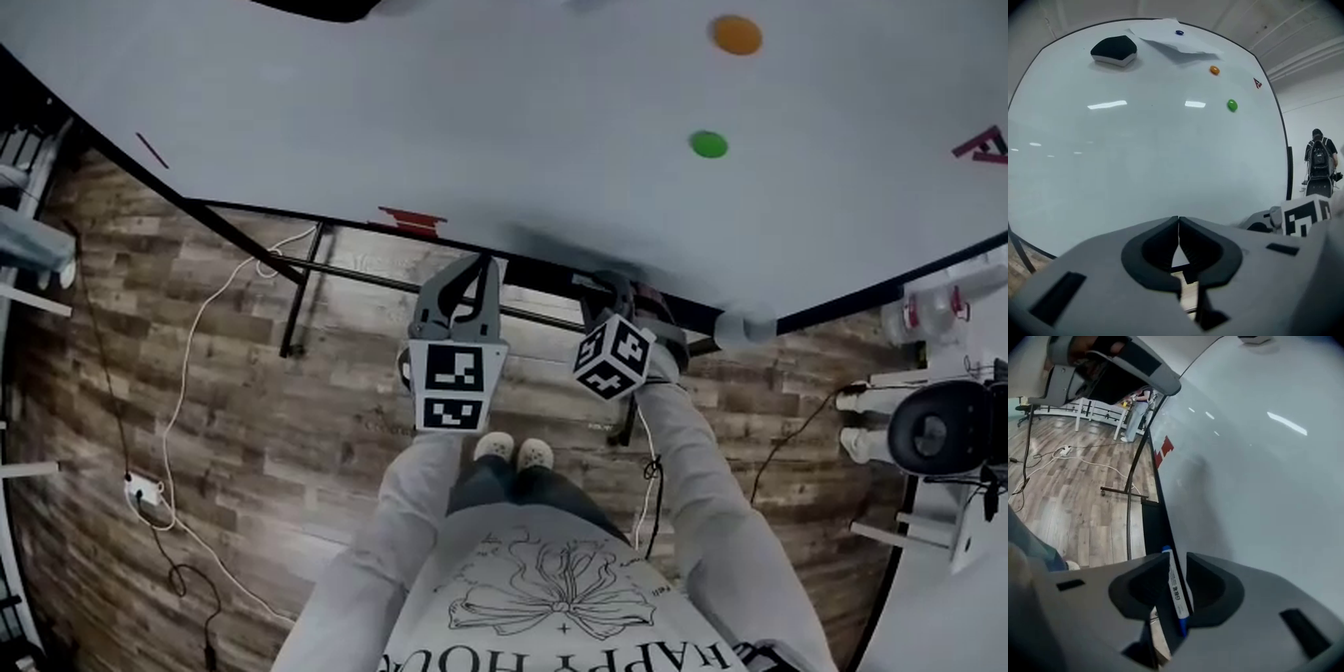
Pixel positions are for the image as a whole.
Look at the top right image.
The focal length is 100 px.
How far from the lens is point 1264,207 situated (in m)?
0.241

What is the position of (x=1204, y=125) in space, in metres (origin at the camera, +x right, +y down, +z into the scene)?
(0.059, -0.089, 0.193)

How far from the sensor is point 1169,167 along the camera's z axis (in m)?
0.179

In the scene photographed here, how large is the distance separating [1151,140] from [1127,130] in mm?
48

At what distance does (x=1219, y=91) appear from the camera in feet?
0.671

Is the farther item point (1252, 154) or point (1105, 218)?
point (1252, 154)

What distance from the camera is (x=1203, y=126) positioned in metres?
0.193

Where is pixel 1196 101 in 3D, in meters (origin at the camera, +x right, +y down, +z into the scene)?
(0.044, -0.146, 0.190)

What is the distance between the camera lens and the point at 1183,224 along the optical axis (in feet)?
0.305

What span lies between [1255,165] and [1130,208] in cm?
31.5

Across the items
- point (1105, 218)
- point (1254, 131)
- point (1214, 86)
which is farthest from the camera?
point (1254, 131)

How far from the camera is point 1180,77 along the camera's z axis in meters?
0.183

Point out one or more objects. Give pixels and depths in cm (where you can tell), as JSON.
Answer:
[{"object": "black eraser", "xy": [1114, 49]}, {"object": "green magnet", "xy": [1232, 106], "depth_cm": 20.2}, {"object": "whiteboard", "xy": [1133, 164], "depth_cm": 16.6}]

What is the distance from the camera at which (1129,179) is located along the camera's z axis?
0.164 metres

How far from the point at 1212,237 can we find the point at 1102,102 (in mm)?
264

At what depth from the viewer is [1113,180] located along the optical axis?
15.8 cm

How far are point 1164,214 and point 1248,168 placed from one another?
22.9 centimetres

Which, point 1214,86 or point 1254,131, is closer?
point 1214,86
